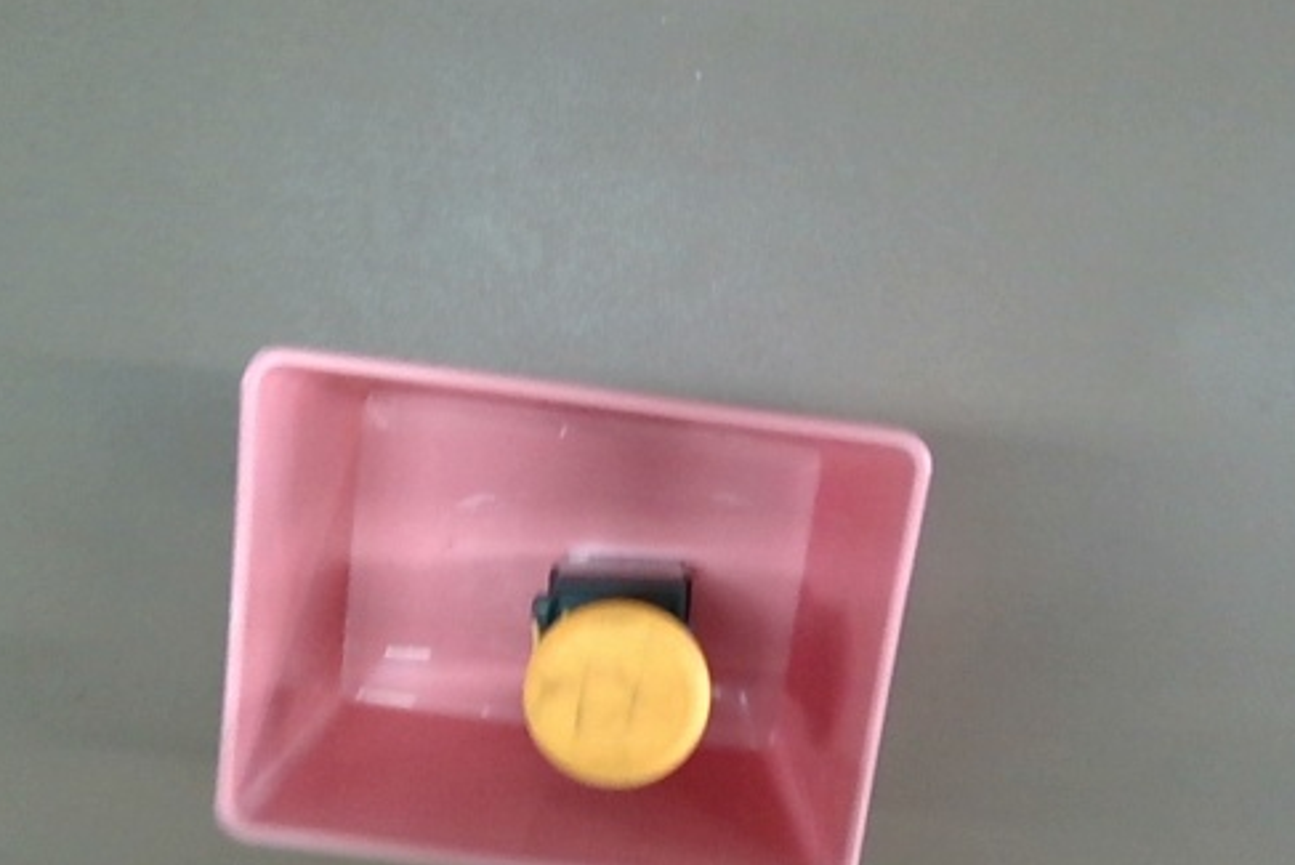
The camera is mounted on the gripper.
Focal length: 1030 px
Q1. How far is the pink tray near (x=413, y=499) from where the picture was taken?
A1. approximately 284 millimeters

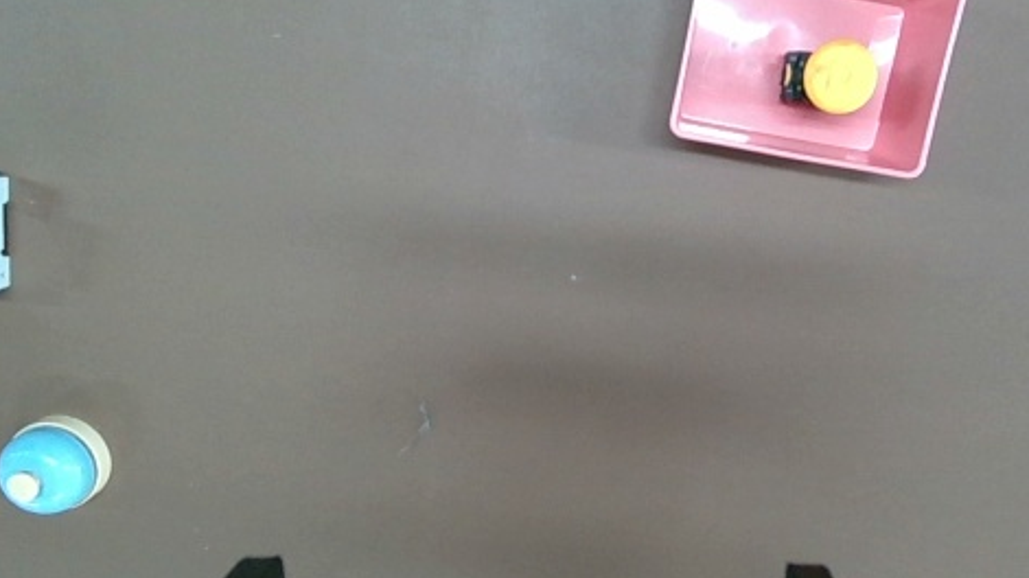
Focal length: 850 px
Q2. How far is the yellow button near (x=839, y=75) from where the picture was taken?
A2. approximately 447 millimeters

